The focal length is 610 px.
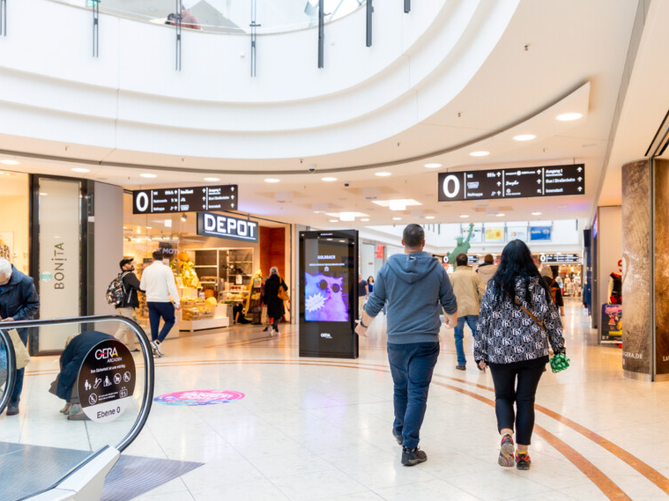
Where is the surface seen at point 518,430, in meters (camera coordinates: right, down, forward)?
(1.24, 1.21, 4.14)

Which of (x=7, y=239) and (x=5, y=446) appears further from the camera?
(x=7, y=239)

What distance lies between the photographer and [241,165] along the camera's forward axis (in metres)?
9.55

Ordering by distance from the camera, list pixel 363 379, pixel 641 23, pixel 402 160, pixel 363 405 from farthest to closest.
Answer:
pixel 402 160
pixel 363 379
pixel 363 405
pixel 641 23

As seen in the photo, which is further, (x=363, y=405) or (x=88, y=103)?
(x=88, y=103)

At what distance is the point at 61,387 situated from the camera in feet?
12.0

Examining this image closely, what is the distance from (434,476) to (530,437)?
0.71 m

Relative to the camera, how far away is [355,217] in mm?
18291

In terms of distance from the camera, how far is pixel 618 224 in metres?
13.4

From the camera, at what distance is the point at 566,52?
494 cm

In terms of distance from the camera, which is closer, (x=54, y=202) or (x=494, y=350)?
(x=494, y=350)

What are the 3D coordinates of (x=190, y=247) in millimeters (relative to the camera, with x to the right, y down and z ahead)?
(-4008, -74, 16735)

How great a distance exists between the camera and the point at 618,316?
12.0m

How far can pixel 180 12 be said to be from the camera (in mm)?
8779

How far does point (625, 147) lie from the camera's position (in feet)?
24.5

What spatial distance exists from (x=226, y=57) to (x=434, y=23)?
383cm

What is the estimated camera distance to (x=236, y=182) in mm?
10846

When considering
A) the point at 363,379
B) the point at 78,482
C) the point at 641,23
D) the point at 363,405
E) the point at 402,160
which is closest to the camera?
the point at 78,482

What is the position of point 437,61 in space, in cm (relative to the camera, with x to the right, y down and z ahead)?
(106, -195, 628)

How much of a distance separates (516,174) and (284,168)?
364 centimetres

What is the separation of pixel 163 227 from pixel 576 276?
4595cm

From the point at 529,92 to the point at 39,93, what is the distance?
233 inches

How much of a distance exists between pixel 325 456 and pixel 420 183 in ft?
27.2
